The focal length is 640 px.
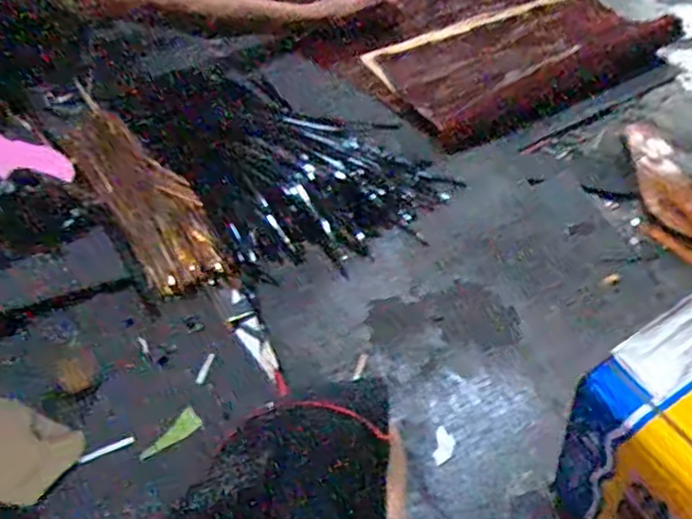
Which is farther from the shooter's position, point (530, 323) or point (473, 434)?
point (530, 323)

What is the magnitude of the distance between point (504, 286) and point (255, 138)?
0.460 m

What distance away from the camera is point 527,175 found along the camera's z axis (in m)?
1.003

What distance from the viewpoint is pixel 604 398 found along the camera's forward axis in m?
0.479

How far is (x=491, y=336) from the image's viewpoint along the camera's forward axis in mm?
806

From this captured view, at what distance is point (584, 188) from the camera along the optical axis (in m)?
0.985

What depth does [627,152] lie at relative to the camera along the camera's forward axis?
1017mm

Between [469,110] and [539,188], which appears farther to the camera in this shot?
[469,110]

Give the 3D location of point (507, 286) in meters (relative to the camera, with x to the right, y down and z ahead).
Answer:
(0.217, 0.037, 0.852)

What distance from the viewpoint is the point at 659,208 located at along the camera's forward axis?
3.069ft

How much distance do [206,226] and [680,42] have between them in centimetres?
97.0

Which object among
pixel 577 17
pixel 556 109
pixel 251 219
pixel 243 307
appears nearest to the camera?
pixel 243 307

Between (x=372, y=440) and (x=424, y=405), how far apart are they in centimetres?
20.5

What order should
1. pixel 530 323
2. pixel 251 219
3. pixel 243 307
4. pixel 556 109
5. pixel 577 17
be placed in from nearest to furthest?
1. pixel 530 323
2. pixel 243 307
3. pixel 251 219
4. pixel 556 109
5. pixel 577 17

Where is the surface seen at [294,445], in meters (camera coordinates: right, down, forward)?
(-0.045, 0.164, 0.566)

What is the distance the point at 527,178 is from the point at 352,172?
0.279 meters

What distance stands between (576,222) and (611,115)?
27.8 centimetres

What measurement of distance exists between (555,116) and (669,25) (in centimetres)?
39.5

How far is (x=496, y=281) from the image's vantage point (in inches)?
33.84

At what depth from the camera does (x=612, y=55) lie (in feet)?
3.939

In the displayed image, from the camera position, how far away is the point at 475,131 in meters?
1.084

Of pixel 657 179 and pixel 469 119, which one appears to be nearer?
pixel 657 179

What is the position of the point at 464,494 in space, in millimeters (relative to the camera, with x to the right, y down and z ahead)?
(124, 247, 669)
